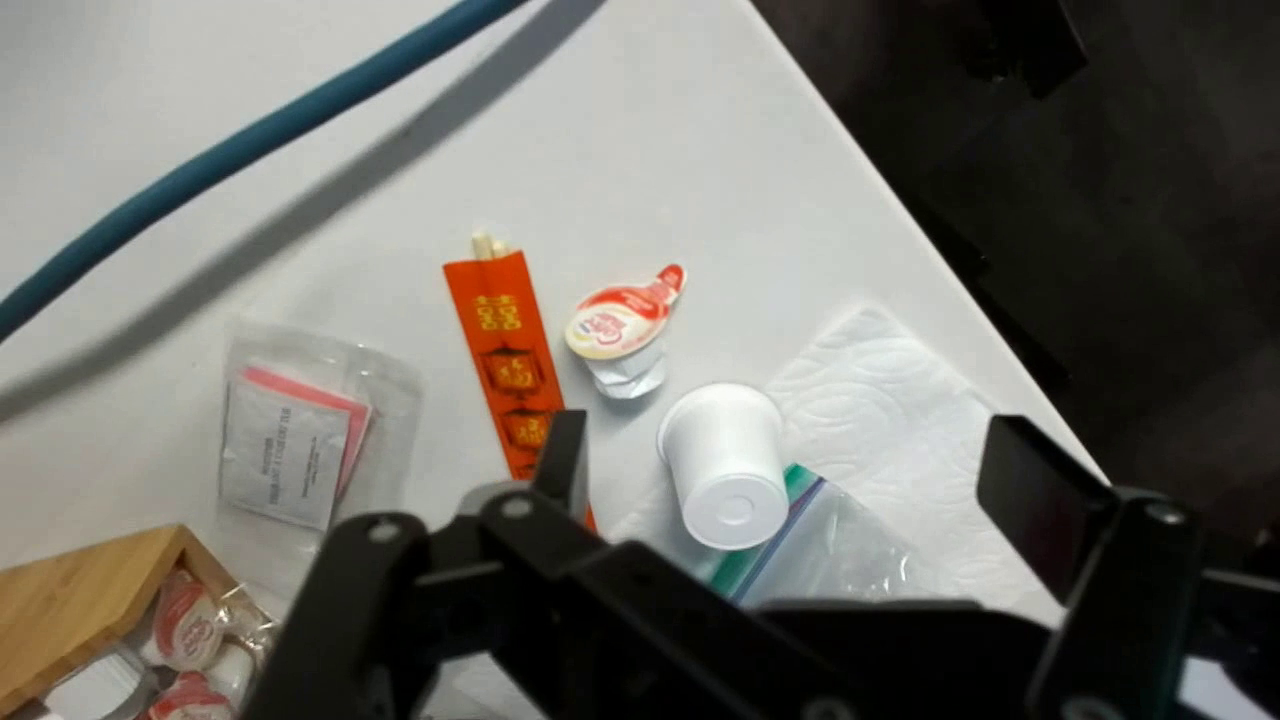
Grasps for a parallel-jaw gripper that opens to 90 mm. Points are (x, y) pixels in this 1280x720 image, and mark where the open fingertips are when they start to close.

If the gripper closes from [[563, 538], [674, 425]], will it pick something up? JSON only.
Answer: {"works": false, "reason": "finger_hits_object"}

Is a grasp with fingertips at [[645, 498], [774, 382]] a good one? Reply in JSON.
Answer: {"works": true}

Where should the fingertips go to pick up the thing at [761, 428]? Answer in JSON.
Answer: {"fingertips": [[646, 469], [807, 432]]}

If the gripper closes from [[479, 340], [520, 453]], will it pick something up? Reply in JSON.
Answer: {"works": false, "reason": "misses"}

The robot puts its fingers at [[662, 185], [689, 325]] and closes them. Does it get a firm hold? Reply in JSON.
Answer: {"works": false, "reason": "slips"}

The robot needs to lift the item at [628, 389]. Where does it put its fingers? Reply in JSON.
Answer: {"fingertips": [[521, 344], [721, 291]]}

